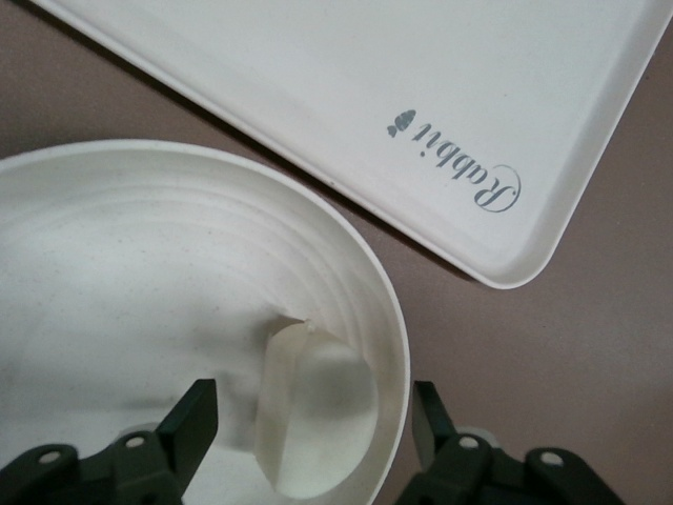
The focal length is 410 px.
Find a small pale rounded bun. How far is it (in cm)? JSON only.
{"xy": [314, 415], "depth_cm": 14.7}
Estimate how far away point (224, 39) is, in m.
0.149
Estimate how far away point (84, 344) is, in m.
0.145
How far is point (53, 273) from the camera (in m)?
0.137
